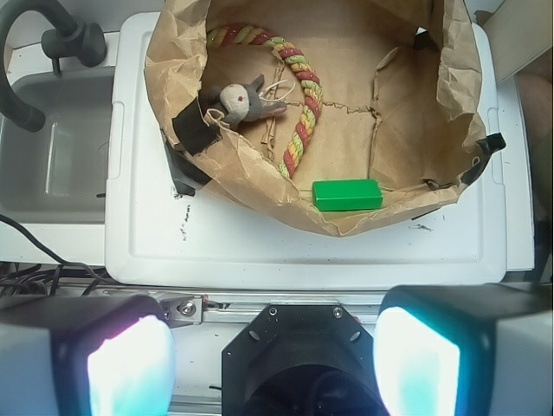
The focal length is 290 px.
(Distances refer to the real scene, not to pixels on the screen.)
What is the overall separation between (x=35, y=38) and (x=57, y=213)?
222mm

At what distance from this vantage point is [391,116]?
28.8 cm

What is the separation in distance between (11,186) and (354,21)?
421mm

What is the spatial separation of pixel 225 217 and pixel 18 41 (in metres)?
0.347

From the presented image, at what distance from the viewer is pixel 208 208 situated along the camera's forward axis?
286 millimetres

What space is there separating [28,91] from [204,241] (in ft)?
0.932

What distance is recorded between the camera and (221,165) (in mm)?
179

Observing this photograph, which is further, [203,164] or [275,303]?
[275,303]

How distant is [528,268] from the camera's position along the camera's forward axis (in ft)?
0.901

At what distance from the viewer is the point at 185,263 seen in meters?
0.283

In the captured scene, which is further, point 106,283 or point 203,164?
point 106,283

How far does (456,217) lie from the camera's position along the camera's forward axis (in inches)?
11.01

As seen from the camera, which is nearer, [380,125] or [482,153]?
[482,153]

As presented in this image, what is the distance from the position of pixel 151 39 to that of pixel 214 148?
0.326ft

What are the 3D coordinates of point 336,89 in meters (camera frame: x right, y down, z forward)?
(0.076, -0.128, 0.294)

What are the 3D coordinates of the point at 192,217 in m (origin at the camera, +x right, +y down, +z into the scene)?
(-0.071, 0.006, 0.286)

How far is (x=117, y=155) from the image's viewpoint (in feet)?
0.957

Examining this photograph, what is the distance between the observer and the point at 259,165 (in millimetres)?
168

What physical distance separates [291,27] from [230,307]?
0.294m

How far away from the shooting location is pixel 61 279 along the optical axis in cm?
29.1

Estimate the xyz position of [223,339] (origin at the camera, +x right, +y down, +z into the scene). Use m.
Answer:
(-0.039, 0.124, 0.276)
